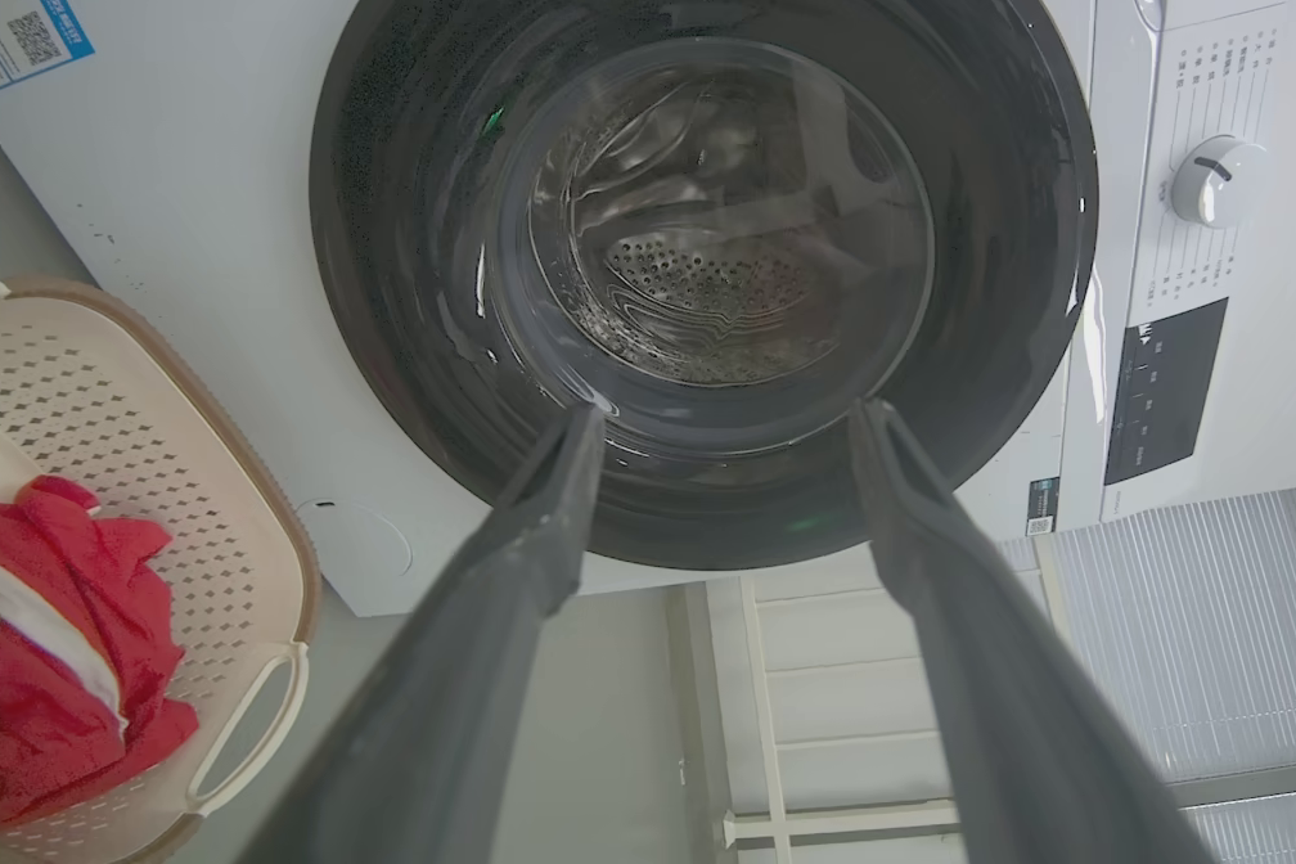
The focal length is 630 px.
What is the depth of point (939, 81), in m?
0.353
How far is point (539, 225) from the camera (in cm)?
47.0
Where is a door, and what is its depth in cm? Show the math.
Pixel: (409, 261)
Edge pixels: (316, 254), (1092, 254)
Apparent span = 1092 - 316 = 776 px
Actual span: about 48.9 cm
Distance from the camera = focal length * actual span / apparent span = 630 * 48.9 / 776 = 39.7 cm
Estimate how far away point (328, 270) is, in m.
0.409
